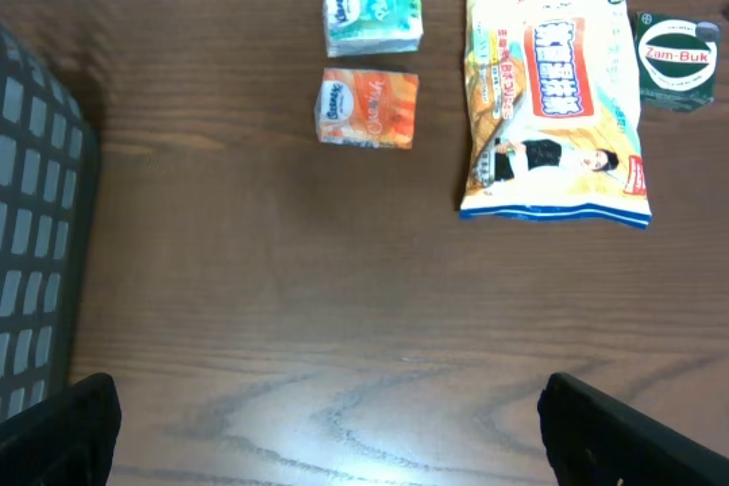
If the small dark green packet at <677, 41> were stacked directly on top of the orange Kleenex pack, which way would the small dark green packet at <677, 41> have to shift sideways in the image: left or right?
left
Which side of the small dark green packet at <677, 41>, left or right in the camera view, faces away from the orange Kleenex pack?
right
Working up from the photo's lower edge, would the orange Kleenex pack be met later than the mint-green packet at <370, 26>?
no
